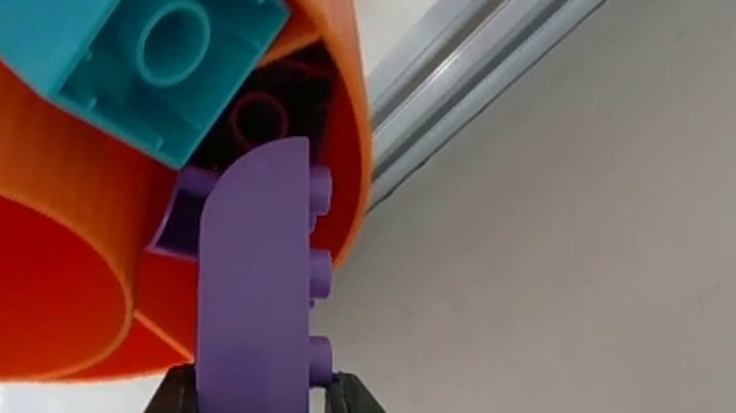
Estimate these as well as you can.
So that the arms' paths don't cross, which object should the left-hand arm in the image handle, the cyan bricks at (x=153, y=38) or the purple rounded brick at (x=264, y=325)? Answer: the cyan bricks
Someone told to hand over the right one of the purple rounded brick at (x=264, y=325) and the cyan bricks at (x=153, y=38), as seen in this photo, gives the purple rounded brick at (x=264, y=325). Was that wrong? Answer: no
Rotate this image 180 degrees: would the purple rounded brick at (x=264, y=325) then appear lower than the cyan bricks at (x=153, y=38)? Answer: no
